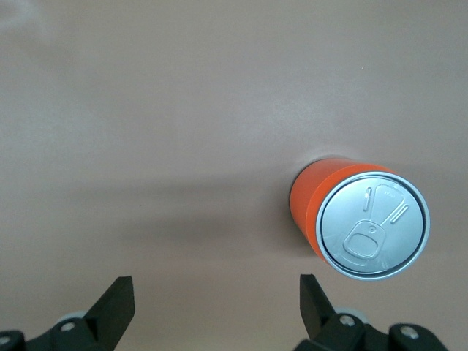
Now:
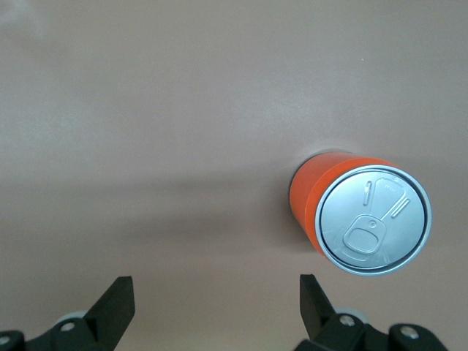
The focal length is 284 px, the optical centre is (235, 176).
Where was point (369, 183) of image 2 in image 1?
[369, 189]
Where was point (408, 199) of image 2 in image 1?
[407, 206]
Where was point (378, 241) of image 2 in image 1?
[377, 246]
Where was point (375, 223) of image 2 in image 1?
[375, 228]
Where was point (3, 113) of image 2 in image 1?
[7, 116]
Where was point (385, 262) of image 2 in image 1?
[384, 267]
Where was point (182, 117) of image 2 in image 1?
[185, 122]
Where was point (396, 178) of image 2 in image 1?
[396, 185]
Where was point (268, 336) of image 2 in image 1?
[267, 341]
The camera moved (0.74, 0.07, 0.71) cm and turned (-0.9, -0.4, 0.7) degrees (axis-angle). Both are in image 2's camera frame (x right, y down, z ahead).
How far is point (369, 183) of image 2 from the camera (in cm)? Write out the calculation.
In image 1: (369, 189)
Lens distortion: small
With the camera's turn undone = (369, 189) rotated by (0.9, 0.4, -0.7) degrees = (371, 183)
Parallax in x = 371 − 369 = 2 px, too small to triangulate
Depth by eye ≈ 39.7 cm
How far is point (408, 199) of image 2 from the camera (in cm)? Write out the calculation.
In image 1: (407, 206)
Lens distortion: small
With the camera's turn undone = (407, 206) rotated by (0.9, 0.4, -0.7) degrees = (410, 199)
Parallax in x = 410 − 408 = 2 px, too small to triangulate
Depth by eye ≈ 39.7 cm
